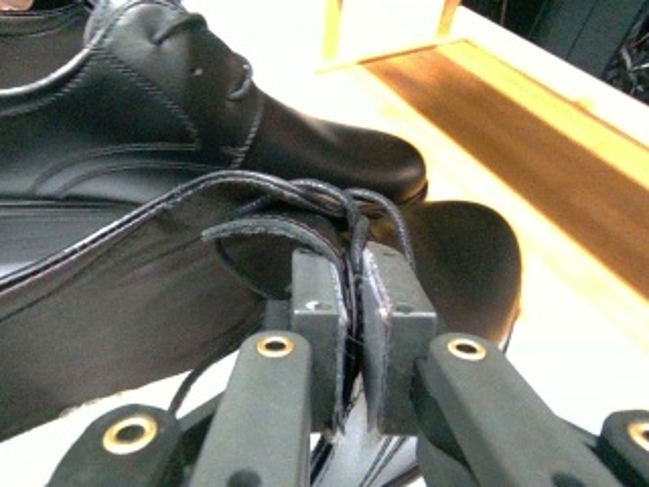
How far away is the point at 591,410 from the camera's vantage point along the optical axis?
0.215m

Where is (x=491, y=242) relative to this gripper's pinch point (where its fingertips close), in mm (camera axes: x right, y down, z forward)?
(78, -7, 104)

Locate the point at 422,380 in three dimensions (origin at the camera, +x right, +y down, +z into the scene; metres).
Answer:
(0.015, 0.021, 0.069)

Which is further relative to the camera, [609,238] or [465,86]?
[465,86]

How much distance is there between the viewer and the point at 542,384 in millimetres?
223

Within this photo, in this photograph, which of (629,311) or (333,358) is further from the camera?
(629,311)

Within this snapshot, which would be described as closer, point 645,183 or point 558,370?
point 558,370

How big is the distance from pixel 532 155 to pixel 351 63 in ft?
0.601

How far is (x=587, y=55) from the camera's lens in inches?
58.48

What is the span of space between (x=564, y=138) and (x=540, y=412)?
36.0cm

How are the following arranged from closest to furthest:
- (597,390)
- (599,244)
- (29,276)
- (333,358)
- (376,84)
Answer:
(333,358)
(29,276)
(597,390)
(599,244)
(376,84)

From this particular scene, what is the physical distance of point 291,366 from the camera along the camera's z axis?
6.6 centimetres

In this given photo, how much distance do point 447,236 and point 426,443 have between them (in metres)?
0.149

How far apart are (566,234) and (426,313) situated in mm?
256

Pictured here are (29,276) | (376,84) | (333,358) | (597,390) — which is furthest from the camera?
(376,84)

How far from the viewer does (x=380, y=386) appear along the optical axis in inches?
3.05

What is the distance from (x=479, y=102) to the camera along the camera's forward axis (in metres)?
0.389

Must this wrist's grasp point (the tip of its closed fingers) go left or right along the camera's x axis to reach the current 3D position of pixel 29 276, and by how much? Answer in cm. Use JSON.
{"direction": "left", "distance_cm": 8.0}

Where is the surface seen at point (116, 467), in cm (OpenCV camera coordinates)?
(-2.4, 2.5, 4.8)

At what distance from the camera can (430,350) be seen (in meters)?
0.071

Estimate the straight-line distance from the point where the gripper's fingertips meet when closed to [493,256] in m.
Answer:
0.124

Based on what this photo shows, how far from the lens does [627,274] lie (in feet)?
0.891

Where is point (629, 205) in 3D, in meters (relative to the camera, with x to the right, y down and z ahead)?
(0.209, -0.026, 0.313)

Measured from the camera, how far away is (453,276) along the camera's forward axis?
0.192 metres

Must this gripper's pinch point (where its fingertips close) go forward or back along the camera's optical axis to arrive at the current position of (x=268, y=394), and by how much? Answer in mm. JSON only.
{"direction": "back", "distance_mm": 53}

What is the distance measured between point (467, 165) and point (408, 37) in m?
0.210

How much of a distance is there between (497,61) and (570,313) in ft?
0.962
